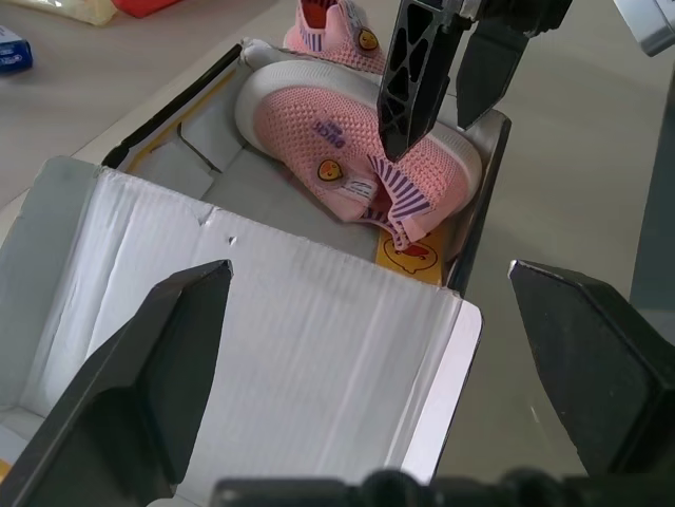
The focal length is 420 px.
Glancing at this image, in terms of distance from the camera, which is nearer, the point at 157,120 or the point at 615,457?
the point at 615,457

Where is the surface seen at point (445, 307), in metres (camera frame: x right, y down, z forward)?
(0.039, 0.019, 0.149)

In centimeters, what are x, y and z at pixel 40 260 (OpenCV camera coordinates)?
(-12.9, 0.3, 17.7)

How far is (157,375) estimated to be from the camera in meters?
0.062

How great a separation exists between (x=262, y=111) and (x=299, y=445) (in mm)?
193

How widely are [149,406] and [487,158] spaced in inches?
8.81

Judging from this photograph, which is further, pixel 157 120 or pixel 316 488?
pixel 157 120

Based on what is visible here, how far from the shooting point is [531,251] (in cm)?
26.8

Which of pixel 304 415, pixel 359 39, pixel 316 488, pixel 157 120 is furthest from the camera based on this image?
pixel 359 39

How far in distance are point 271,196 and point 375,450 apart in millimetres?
176

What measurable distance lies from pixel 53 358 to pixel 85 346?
0.055 feet

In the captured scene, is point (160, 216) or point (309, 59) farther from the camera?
point (309, 59)

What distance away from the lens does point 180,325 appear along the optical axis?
7.0cm

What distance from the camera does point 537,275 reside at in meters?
0.091

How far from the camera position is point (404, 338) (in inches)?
5.95

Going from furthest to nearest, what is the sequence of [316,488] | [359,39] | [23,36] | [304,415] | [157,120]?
1. [23,36]
2. [359,39]
3. [157,120]
4. [304,415]
5. [316,488]

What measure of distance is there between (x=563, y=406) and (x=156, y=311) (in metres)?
0.078

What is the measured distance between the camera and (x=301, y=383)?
155 mm

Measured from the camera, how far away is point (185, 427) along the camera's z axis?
0.235 ft

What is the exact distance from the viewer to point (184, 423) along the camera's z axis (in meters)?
0.071

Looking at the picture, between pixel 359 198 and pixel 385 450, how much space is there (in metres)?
0.146

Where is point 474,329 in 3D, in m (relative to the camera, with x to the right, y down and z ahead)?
(0.047, 0.026, 0.144)

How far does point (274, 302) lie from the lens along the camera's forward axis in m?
0.160
